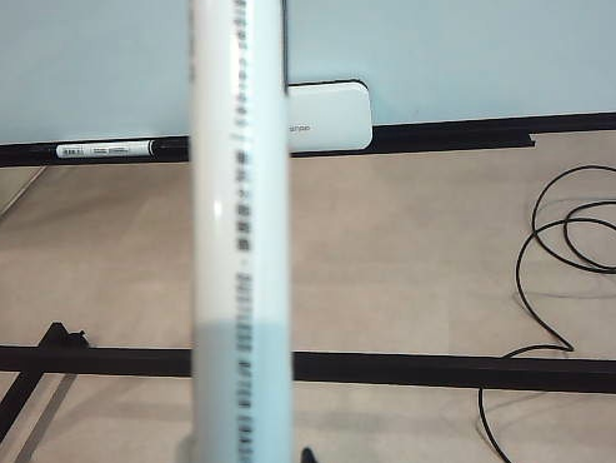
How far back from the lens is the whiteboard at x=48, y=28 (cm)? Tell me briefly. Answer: 51.7 centimetres or so.
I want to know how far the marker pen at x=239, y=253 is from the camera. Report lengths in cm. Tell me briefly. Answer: Looks like 7.4 centimetres.
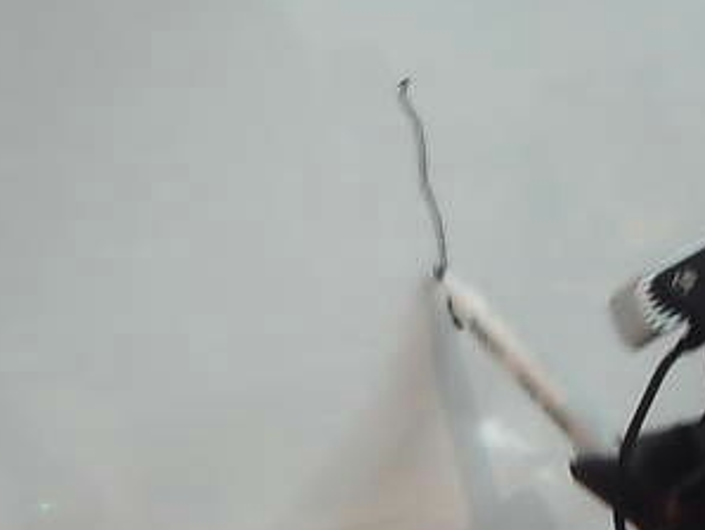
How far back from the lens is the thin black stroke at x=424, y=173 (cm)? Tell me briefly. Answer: 53.7 centimetres or so.
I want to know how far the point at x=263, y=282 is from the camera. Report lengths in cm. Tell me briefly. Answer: Looks like 52.0 centimetres.
